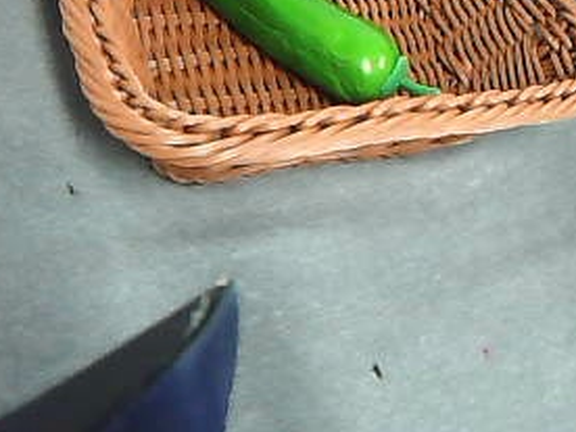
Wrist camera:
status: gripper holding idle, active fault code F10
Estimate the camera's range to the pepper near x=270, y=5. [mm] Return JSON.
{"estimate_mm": 362}

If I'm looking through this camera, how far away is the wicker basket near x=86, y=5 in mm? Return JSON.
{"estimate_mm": 310}

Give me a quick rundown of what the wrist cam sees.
A brown woven basket sits at the top of the view with a shiny green pepper in it. The surface below is grey with a few small dark specks. A dark blue, pointed gripper finger pokes in from the lower left.

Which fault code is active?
F10

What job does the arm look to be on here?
Probably picking or placing produce

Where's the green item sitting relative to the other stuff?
The green pepper is lying in the wicker basket.

